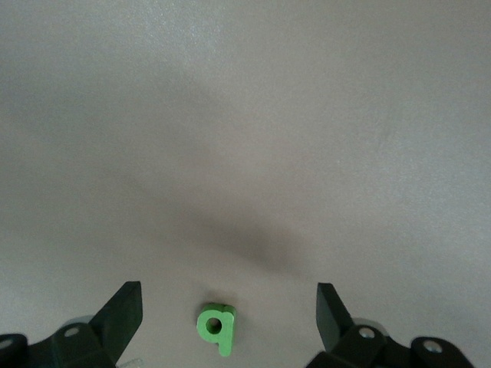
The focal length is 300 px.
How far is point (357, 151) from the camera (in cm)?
17.5
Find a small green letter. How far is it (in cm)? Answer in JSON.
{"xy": [215, 326], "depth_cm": 19.7}
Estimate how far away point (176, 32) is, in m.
0.173
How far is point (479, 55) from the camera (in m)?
0.162
